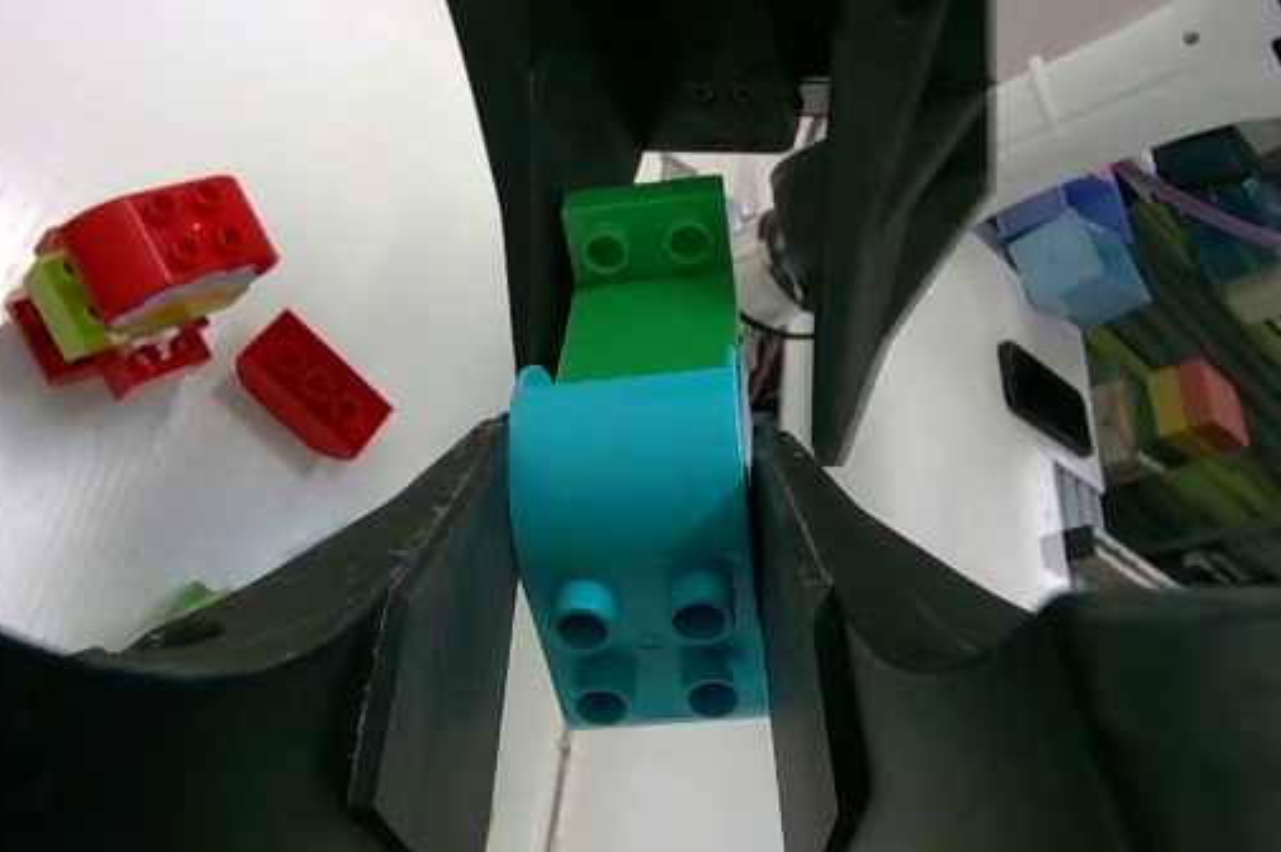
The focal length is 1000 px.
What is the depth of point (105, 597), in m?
0.348
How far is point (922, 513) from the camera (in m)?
0.741
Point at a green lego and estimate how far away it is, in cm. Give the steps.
Location: (54, 287)
Edges: (35, 261), (93, 351)
Span in the image = sqrt((93 - 35)^2 + (351 - 261)^2) = 107 px
Actual span: about 3.4 cm
Distance from the camera = focal length * actual span / span in the image = 1000 * 3.4 / 107 = 31.8 cm
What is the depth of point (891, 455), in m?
0.739
